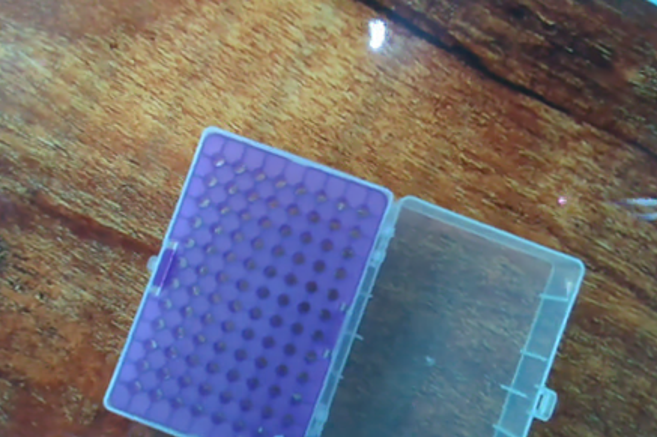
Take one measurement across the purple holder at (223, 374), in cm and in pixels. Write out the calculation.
Actual size ≈ 7.9 cm
Edge pixels: (157, 266), (340, 334)
Apparent size = sqrt((340 - 157)^2 + (334 - 266)^2) = 195 px
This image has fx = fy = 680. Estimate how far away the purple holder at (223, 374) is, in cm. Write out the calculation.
Depth = focal length * actual size / apparent size = 680 * 7.9 / 195 = 27.5 cm
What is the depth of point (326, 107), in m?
0.322
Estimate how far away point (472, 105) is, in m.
0.319
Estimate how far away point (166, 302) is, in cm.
27.6
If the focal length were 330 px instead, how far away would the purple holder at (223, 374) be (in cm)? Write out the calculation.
Depth = focal length * actual size / apparent size = 330 * 7.9 / 195 = 13.4 cm
